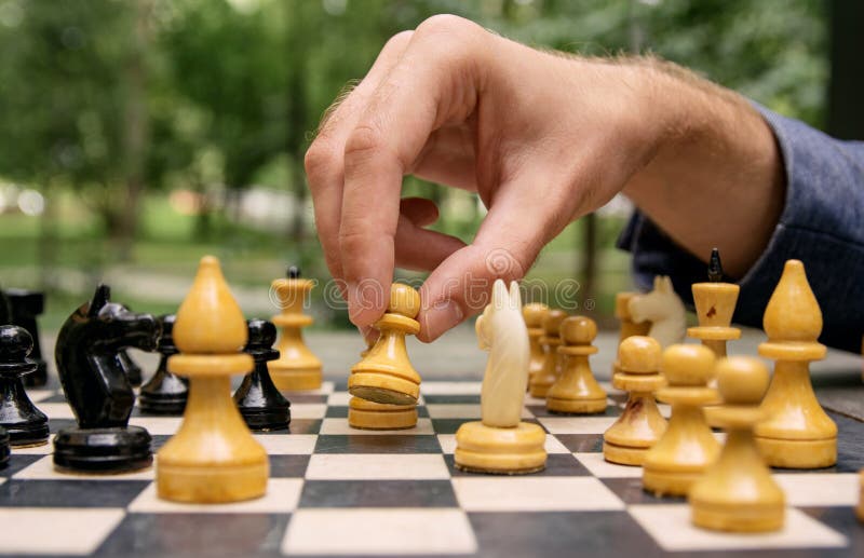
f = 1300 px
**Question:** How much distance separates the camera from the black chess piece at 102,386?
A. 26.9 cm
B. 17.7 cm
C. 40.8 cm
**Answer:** C

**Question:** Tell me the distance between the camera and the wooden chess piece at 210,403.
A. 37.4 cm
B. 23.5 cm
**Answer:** A

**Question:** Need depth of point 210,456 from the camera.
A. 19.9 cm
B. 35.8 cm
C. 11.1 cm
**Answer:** B

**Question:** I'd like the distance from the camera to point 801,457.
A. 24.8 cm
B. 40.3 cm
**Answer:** B

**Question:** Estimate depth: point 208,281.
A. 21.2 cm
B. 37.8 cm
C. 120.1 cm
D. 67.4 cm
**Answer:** B

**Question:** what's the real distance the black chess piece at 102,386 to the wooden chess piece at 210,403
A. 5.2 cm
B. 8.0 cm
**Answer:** A

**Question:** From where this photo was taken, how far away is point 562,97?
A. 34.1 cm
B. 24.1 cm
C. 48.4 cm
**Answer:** C

